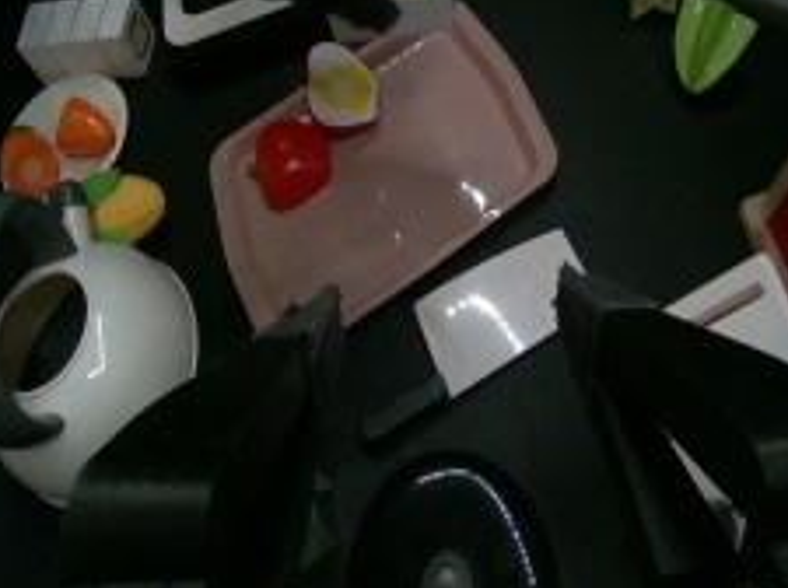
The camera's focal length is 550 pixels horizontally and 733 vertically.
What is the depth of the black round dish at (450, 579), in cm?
28.6
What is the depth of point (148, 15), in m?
0.484
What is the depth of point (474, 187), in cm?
37.8
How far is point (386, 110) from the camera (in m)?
0.411
